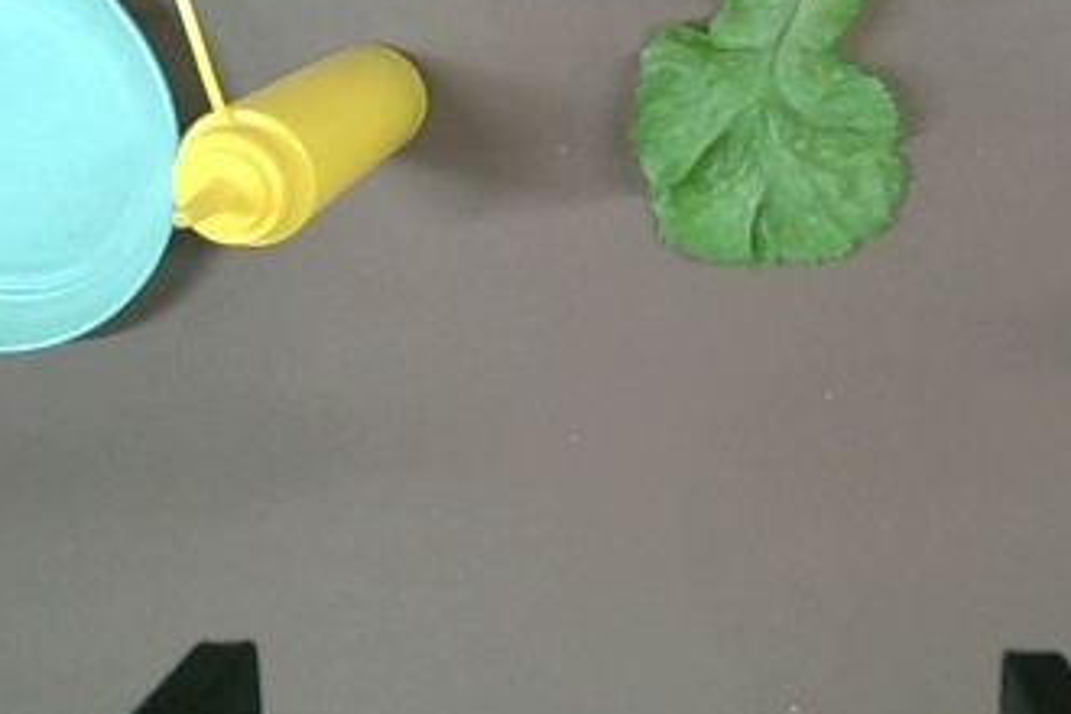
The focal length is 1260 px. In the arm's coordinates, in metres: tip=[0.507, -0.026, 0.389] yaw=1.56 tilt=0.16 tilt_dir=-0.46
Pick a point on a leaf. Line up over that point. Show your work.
Leaf: at (764, 137)
Spot straight below the gripper: (752, 133)
Gap right in the image: about 0.005 m
Gap up in the image: about -0.002 m
Image right, in the arm's axes = (cos(yaw), sin(yaw)) = (cos(1.56), sin(1.56)) = (0.011, 1.000)
Image up, in the arm's axes = (-sin(yaw), cos(yaw)) = (-1.000, 0.011)
Move = gap right * image right + gap up * image up = 0.005 * (0.011, 1.000) + (-0.002) * (-1.000, 0.011) = (0.002, 0.005) m
Target = tip + move = (0.507, -0.026) + (0.002, 0.005) = (0.509, -0.021) m
Distance to move = sqrt(0.002^2 + 0.005^2) = 0.005 m
Lined up already (within 0.02 m)? 0.005 < 0.02, so yes
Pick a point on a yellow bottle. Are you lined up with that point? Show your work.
Yellow bottle: at (274, 154)
Spot straight below the gripper: (752, 133)
Gap right in the image: about -0.150 m
Gap up in the image: about 0.018 m
Image right, in the arm's axes = (cos(yaw), sin(yaw)) = (cos(1.56), sin(1.56)) = (0.011, 1.000)
Image up, in the arm's axes = (-sin(yaw), cos(yaw)) = (-1.000, 0.011)
Move = gap right * image right + gap up * image up = -0.150 * (0.011, 1.000) + 0.018 * (-1.000, 0.011) = (-0.020, -0.150) m
Target = tip + move = (0.507, -0.026) + (-0.020, -0.150) = (0.487, -0.176) m
Distance to move = sqrt((-0.020)^2 + (-0.150)^2) = 0.151 m
Lined up (within 0.02 m)? 0.151 >= 0.02, so no
